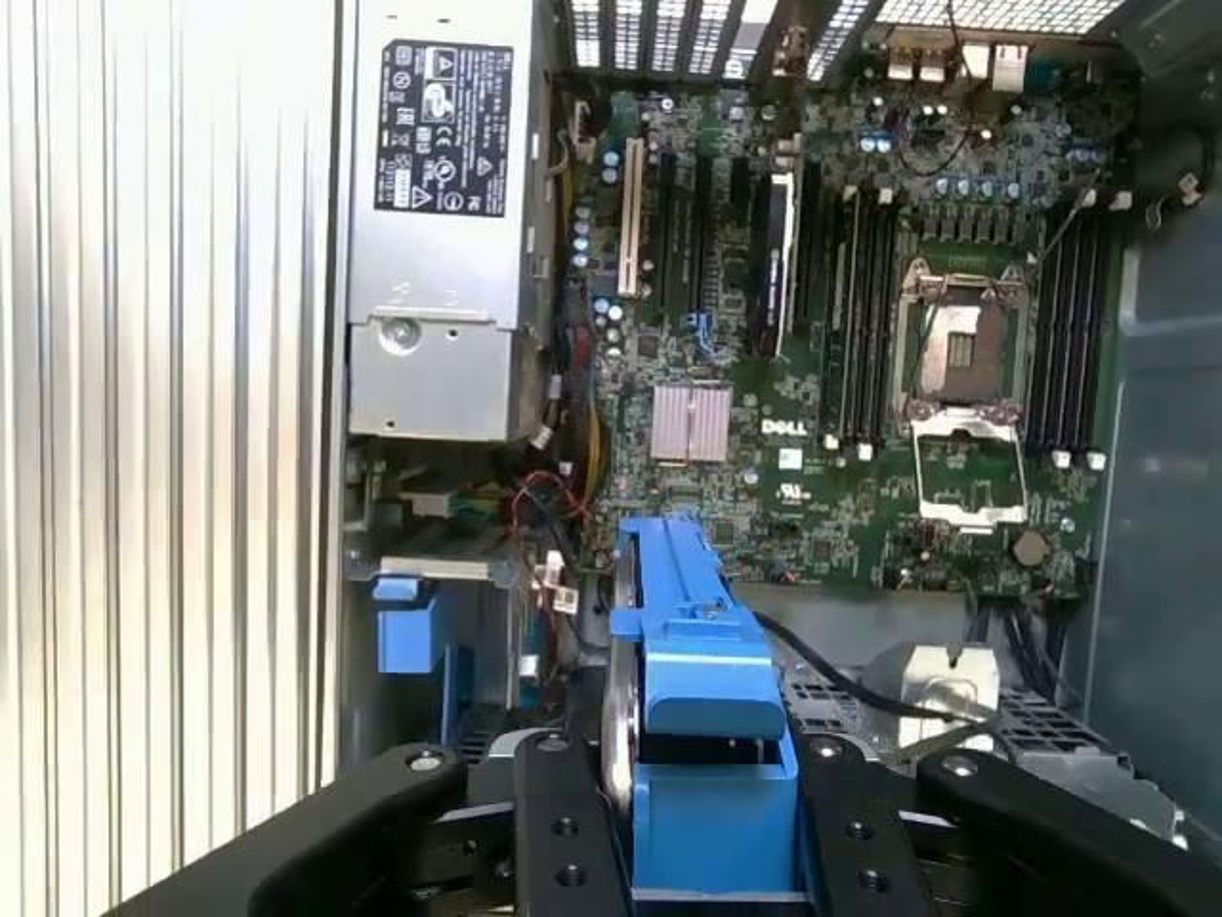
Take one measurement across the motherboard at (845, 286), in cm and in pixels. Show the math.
Real size: about 29.4 cm
Edge pixels: (833, 580), (855, 79)
Size in pixels = sqrt((855 - 833)^2 + (580 - 79)^2) = 501 px
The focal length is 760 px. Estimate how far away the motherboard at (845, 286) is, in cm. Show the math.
Depth = focal length * real size / size in pixels = 760 * 29.4 / 501 = 44.6 cm
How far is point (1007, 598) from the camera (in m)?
0.47
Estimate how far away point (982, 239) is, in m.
0.44
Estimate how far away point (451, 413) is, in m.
0.30
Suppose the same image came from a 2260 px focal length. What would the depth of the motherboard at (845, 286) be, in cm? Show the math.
Depth = focal length * real size / size in pixels = 2260 * 29.4 / 501 = 132.6 cm
